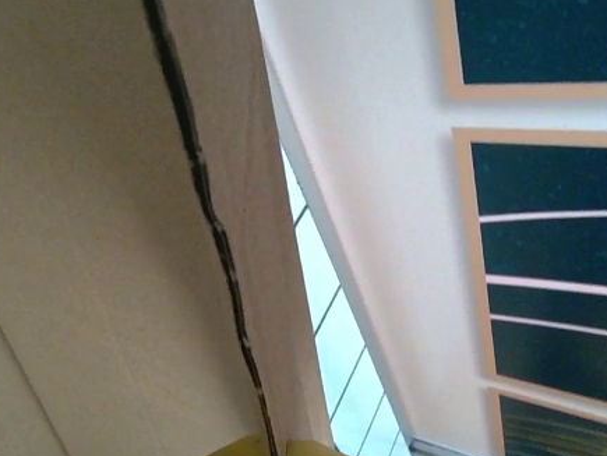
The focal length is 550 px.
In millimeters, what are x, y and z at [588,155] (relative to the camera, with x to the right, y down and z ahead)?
(166, -42, 336)

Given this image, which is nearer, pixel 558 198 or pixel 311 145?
pixel 558 198

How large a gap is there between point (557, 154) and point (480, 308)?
19.0cm

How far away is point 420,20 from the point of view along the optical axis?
315 mm

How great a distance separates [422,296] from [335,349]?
0.095 m

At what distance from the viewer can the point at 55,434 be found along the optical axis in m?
0.245

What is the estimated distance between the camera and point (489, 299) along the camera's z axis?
1.569 feet

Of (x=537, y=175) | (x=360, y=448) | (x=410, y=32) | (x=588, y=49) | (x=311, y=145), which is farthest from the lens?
(x=360, y=448)

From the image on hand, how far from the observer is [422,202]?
0.422 metres

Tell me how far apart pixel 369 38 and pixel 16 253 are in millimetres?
234

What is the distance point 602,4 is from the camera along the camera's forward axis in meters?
0.274

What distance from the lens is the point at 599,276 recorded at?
40.5cm

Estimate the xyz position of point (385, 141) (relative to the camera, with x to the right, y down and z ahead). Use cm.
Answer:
(5.6, -5.9, 39.1)

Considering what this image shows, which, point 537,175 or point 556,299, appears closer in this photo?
point 537,175

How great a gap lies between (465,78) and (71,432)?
11.21 inches

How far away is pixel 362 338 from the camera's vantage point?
0.544m

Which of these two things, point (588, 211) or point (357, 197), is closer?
point (588, 211)

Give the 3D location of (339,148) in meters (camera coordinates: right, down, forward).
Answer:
(0.026, -0.057, 0.411)

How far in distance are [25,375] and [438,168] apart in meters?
0.287

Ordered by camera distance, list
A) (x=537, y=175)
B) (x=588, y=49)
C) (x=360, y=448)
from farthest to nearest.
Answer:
(x=360, y=448) > (x=537, y=175) > (x=588, y=49)

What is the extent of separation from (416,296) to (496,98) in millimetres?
234

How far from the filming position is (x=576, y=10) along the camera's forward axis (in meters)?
0.280

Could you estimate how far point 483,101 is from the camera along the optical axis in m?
0.337
